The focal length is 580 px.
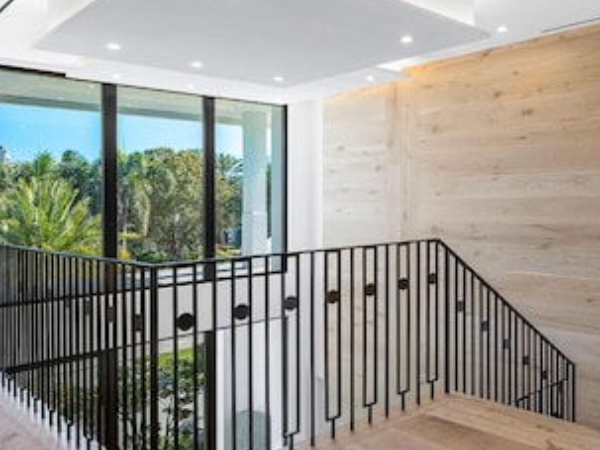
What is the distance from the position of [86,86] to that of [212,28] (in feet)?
9.97

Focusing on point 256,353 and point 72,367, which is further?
point 256,353

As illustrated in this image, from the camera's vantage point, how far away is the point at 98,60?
5.67 meters

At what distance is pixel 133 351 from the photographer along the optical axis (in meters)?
2.49

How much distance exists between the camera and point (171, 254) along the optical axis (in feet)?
24.7

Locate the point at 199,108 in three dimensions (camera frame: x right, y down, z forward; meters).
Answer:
(-1.29, -1.53, 7.61)

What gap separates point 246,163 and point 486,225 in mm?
3527

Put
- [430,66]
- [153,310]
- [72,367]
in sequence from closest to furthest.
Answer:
[153,310]
[72,367]
[430,66]

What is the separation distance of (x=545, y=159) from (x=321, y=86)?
2794 millimetres

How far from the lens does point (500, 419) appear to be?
3174 mm

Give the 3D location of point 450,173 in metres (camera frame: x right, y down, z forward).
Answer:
(1.74, -0.60, 6.57)

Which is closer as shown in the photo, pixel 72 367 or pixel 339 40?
pixel 72 367

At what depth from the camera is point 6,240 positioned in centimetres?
606

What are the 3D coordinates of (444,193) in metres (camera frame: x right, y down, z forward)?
(1.69, -0.37, 6.65)

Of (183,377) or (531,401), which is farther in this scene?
(183,377)

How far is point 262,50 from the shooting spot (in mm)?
4968

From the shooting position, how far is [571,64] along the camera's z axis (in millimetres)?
5483

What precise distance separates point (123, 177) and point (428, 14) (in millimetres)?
4352

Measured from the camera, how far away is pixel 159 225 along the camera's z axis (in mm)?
7374

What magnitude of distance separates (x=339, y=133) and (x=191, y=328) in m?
5.69

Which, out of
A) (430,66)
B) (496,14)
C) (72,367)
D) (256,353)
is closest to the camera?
(72,367)

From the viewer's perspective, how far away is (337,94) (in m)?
7.82

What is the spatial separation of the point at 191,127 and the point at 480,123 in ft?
11.9
